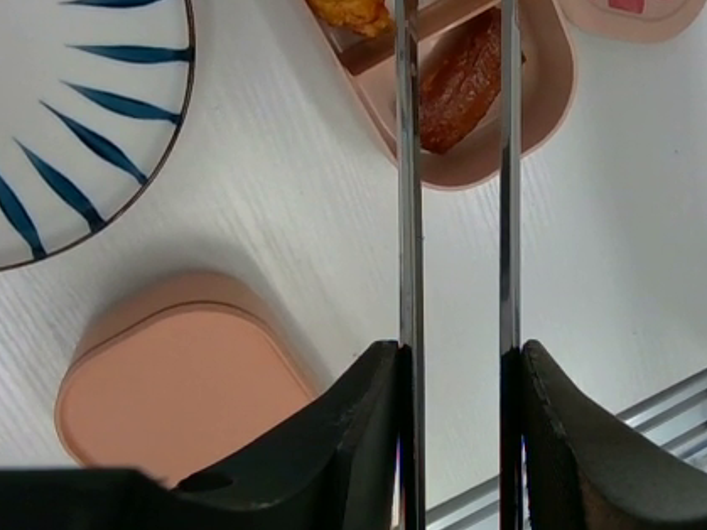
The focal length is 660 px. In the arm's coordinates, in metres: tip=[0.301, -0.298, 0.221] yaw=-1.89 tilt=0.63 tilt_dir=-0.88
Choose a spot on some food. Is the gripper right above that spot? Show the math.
Food: at (461, 85)
Spot straight below the gripper: (311, 180)
Gap right in the image: about 0.073 m
Gap up in the image: about 0.045 m
Image right, in the arm's axes = (cos(yaw), sin(yaw)) = (cos(-1.89), sin(-1.89)) = (-0.314, -0.949)
Image up, in the arm's axes = (-sin(yaw), cos(yaw)) = (0.949, -0.314)
Move = gap right * image right + gap up * image up = 0.073 * (-0.314, -0.949) + 0.045 * (0.949, -0.314) = (0.020, -0.083) m
New position = tip + move = (0.301, -0.298) + (0.020, -0.083) = (0.321, -0.381) m
Distance to move = sqrt(0.020^2 + (-0.083)^2) = 0.085 m
Lined up (within 0.02 m)? 0.085 >= 0.02, so no
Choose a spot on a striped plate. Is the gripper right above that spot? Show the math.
Striped plate: at (48, 17)
Spot straight below the gripper: (311, 180)
Gap right in the image: about -0.101 m
Gap up in the image: about 0.077 m
Image right, in the arm's axes = (cos(yaw), sin(yaw)) = (cos(-1.89), sin(-1.89)) = (-0.314, -0.949)
Image up, in the arm's axes = (-sin(yaw), cos(yaw)) = (0.949, -0.314)
Move = gap right * image right + gap up * image up = -0.101 * (-0.314, -0.949) + 0.077 * (0.949, -0.314) = (0.105, 0.072) m
New position = tip + move = (0.301, -0.298) + (0.105, 0.072) = (0.406, -0.226) m
Distance to move = sqrt(0.105^2 + 0.072^2) = 0.127 m
Lined up (within 0.02 m)? 0.127 >= 0.02, so no
